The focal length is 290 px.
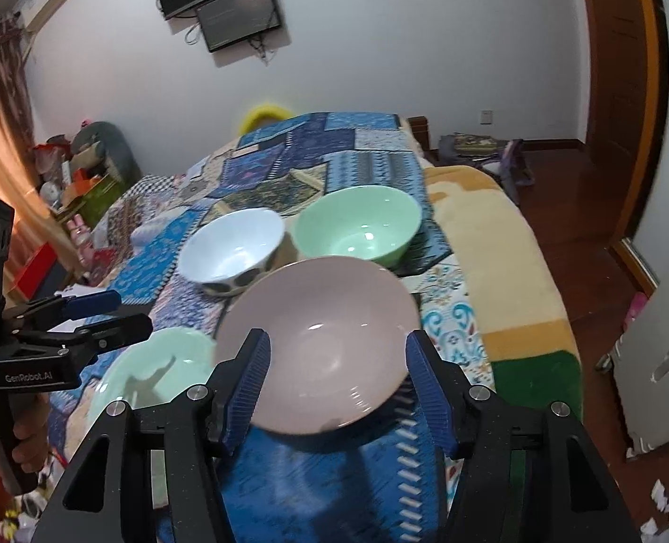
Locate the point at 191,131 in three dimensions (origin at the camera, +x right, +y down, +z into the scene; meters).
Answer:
(-0.815, -0.790, 1.371)

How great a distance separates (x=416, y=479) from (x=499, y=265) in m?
0.191

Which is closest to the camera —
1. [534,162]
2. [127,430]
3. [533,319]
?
[127,430]

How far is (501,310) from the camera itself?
21.0 cm

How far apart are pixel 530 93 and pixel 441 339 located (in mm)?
1863

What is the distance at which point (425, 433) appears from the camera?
0.538 feet

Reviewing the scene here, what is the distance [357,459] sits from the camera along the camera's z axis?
0.532ft

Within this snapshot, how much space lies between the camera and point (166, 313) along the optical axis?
322 millimetres

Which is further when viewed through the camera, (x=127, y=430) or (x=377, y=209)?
(x=377, y=209)

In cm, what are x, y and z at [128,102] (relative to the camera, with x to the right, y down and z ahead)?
(-120.8, -98.1, 116.4)

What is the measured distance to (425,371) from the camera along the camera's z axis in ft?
0.296

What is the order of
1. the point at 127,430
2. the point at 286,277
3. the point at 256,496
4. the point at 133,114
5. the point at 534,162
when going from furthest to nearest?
the point at 534,162 → the point at 133,114 → the point at 286,277 → the point at 256,496 → the point at 127,430

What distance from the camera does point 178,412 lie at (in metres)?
0.064

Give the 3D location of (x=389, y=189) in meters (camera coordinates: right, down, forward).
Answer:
(0.067, -0.099, 0.339)

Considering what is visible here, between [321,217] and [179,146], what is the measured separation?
60.85 inches

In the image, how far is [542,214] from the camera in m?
1.130

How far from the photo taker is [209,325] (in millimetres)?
288

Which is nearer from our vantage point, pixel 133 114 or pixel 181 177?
pixel 181 177

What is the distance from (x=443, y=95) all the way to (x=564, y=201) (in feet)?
2.847

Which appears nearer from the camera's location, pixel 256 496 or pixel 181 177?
pixel 256 496

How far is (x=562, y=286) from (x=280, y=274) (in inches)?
43.19

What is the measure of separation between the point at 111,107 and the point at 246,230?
1725 millimetres

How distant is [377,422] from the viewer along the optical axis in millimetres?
178
